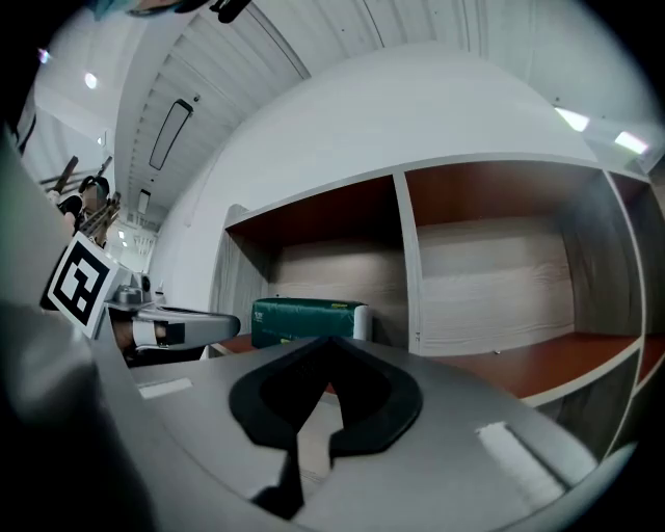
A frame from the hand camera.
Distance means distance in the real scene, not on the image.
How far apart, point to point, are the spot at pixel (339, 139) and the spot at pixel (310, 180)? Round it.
6 in
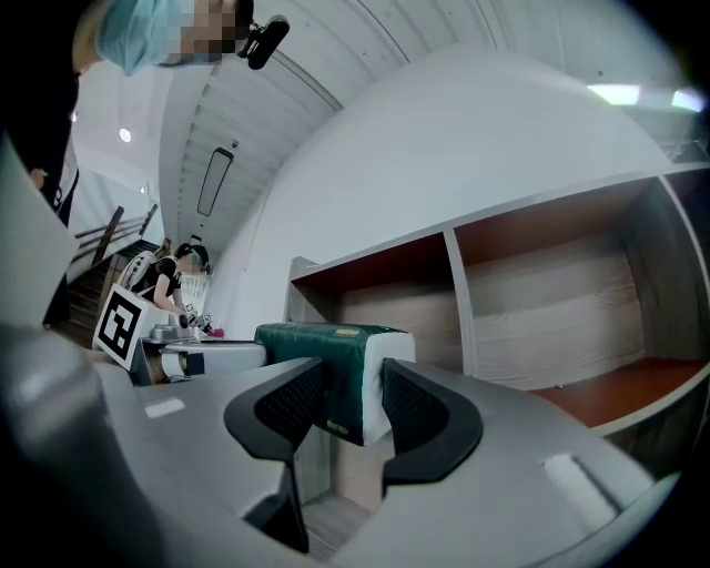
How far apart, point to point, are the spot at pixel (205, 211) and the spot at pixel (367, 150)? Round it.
91 in
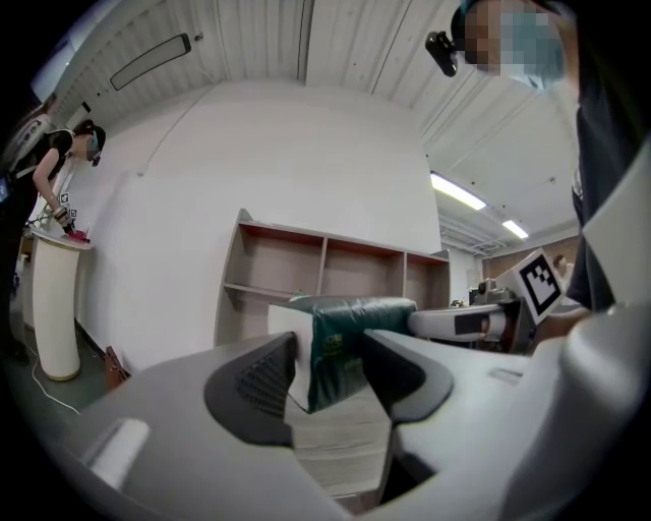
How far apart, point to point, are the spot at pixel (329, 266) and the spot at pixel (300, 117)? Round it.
39 in
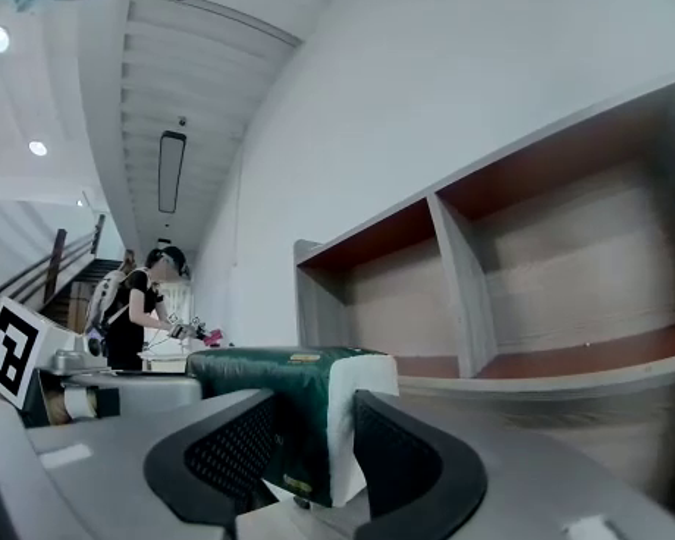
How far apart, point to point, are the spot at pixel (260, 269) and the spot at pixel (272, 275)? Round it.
6 in
